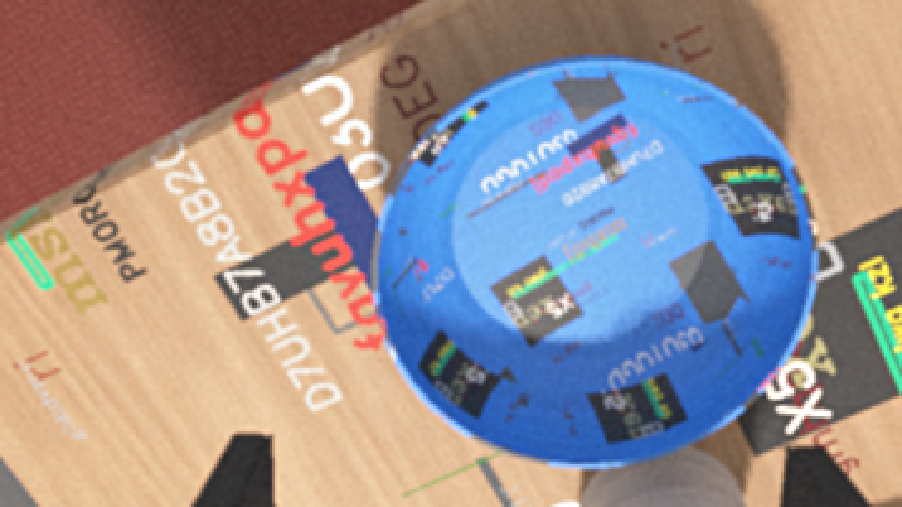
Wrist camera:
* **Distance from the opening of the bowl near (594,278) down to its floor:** 0.032 metres
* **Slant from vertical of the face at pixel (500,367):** 45 degrees
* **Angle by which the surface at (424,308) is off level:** 51 degrees
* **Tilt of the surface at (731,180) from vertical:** 48 degrees
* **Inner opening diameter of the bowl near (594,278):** 0.110 metres
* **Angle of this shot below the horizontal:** 67 degrees
